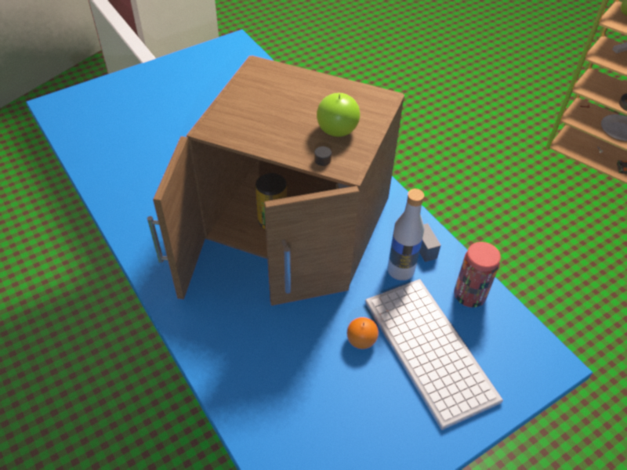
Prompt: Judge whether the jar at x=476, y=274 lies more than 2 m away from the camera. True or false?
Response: false

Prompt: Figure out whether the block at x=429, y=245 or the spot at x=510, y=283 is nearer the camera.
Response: block at x=429, y=245

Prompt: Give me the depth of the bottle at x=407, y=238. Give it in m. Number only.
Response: 1.28

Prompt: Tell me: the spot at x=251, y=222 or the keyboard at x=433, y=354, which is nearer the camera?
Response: keyboard at x=433, y=354

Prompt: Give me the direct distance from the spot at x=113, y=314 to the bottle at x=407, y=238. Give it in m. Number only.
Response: 1.46

